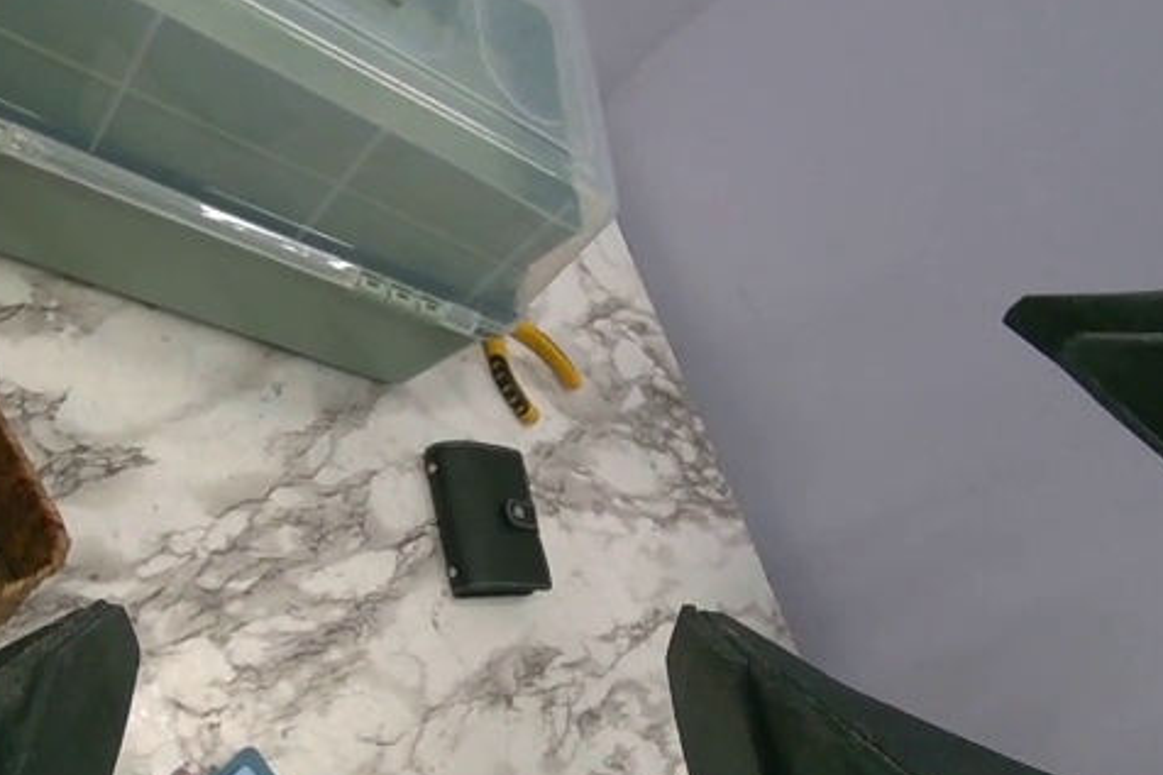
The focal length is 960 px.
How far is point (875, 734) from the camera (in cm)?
9.3
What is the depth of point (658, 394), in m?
0.873
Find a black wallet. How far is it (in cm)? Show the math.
Pixel: (480, 492)
Edges: (470, 444), (503, 594)
Span in the image = √((503 − 470)² + (594 − 444)²) = 154 px
Actual span ≈ 10.6 cm
Distance = focal length × actual span / span in the image = 960 × 10.6 / 154 = 66.1 cm
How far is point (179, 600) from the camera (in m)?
0.507
